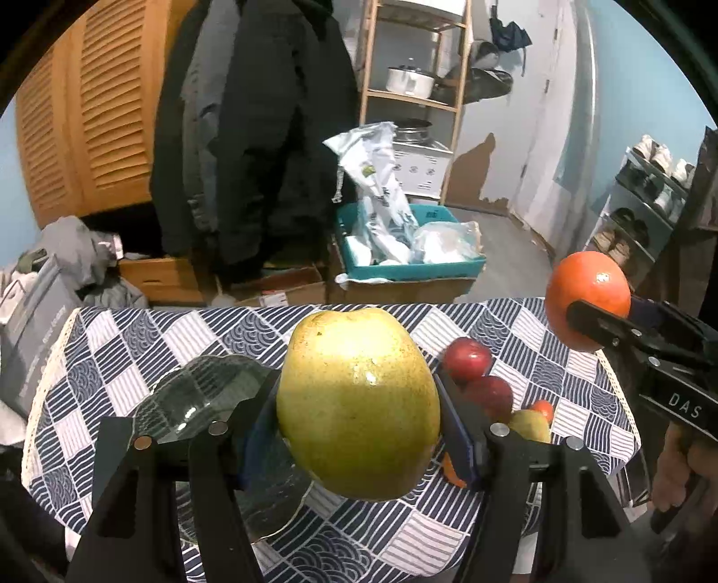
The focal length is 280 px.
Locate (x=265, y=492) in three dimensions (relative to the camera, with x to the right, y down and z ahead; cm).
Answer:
(-10.6, 22.0, 25.1)

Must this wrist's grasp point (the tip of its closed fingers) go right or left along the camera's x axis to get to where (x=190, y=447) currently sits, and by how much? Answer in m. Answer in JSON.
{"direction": "left", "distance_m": 0.047}

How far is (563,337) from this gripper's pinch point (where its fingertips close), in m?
0.136

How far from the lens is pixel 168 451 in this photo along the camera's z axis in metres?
0.060

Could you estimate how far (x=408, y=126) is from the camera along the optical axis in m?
0.773

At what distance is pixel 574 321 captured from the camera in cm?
12.5

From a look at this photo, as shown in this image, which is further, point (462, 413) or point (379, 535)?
point (379, 535)

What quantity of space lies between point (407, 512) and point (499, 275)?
4.177ft

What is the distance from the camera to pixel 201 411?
1.032 feet

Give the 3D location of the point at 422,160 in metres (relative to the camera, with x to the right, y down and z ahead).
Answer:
(0.195, -0.422, 0.726)

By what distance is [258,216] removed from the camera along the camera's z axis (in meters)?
0.582

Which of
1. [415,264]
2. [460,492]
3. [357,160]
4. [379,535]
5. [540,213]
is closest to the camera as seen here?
[379,535]

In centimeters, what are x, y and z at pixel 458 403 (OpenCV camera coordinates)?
(3.5, 3.5, 8.6)

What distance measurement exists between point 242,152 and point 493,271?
124.3 centimetres

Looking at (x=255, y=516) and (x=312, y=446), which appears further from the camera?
(x=255, y=516)

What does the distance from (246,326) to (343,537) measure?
1.068 ft

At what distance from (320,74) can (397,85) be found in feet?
1.014

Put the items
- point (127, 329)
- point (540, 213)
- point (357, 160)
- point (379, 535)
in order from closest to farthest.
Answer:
point (379, 535), point (127, 329), point (357, 160), point (540, 213)

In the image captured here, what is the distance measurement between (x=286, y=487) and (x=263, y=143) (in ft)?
1.878

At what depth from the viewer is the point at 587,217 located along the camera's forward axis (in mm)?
1094

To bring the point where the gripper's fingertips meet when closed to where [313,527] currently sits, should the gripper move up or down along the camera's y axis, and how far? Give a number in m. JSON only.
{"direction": "down", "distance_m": 0.208}

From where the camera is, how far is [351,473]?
0.076 metres

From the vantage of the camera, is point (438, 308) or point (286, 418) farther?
point (438, 308)

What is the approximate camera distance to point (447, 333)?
0.445 metres

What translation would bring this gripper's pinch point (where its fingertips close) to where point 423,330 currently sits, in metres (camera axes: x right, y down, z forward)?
(0.109, 0.011, 0.309)

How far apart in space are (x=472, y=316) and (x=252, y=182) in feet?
1.667

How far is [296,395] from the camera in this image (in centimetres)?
8.3
